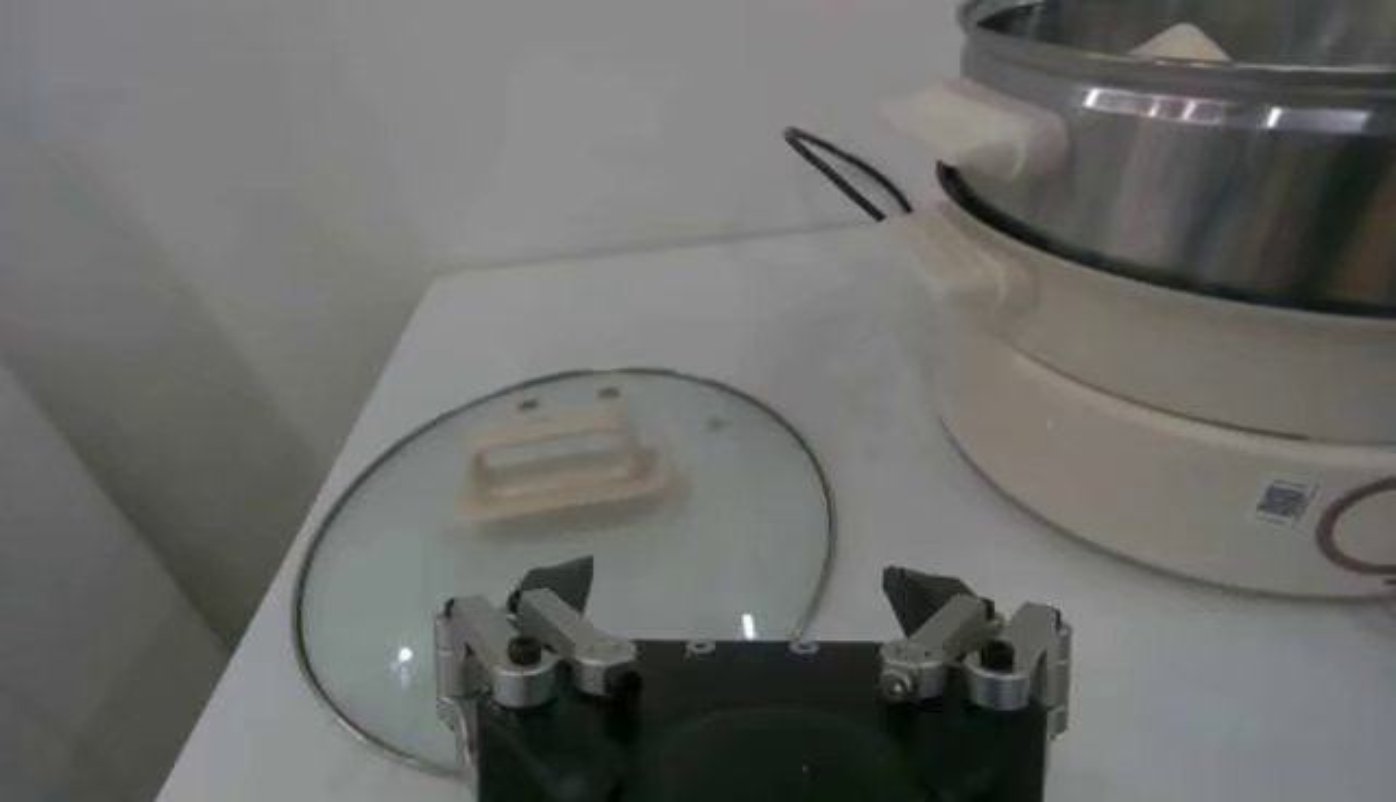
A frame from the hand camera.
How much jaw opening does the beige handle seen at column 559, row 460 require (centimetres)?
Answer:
5.2cm
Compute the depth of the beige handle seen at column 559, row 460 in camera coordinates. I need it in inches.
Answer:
14.6in
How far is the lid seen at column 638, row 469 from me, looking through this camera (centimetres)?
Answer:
37.3cm
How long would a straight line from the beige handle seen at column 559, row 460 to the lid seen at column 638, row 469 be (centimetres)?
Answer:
4.1cm
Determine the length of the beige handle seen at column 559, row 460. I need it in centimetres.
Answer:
9.0cm
